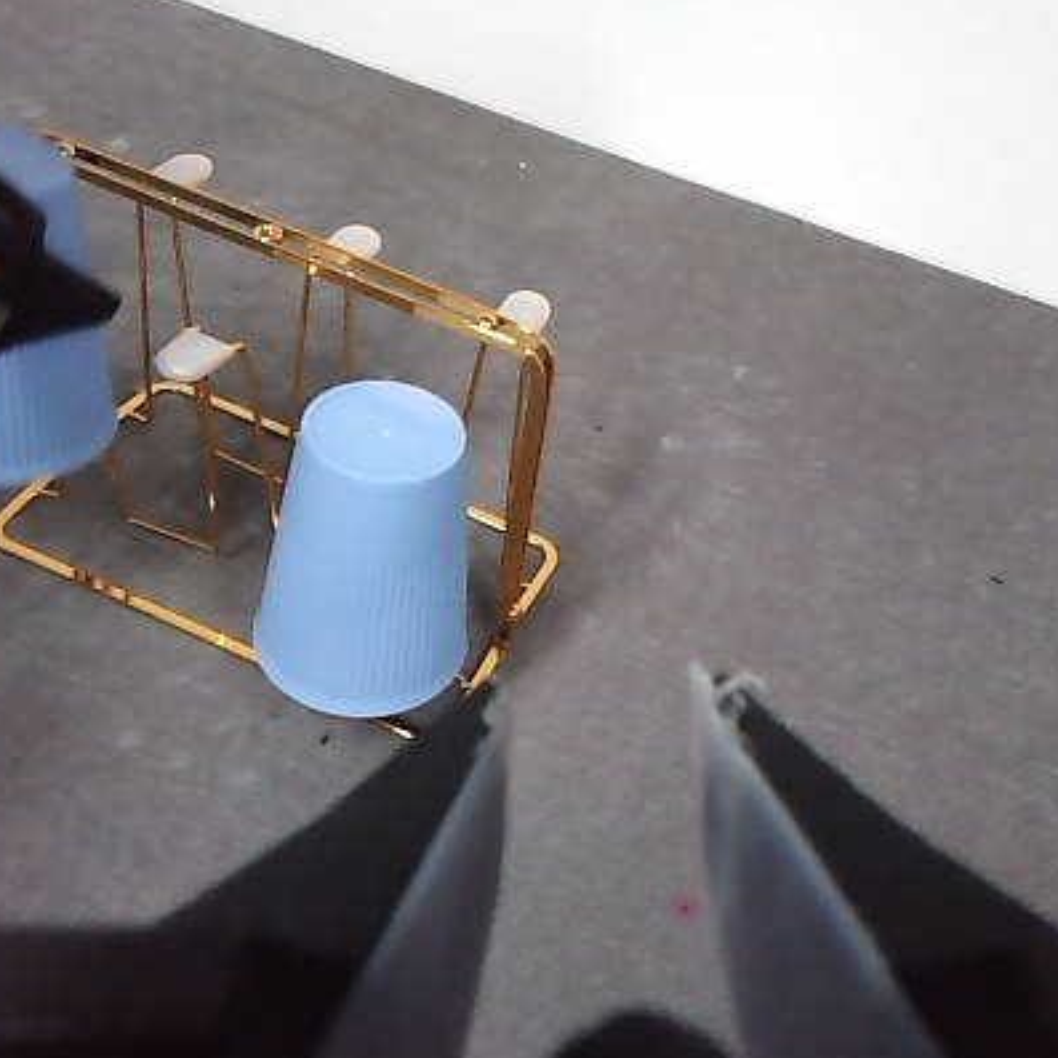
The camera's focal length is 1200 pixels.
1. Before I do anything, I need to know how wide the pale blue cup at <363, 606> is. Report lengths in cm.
The pale blue cup at <363, 606>: about 6.6 cm.
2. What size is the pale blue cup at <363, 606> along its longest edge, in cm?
I'd guess 12.2 cm.
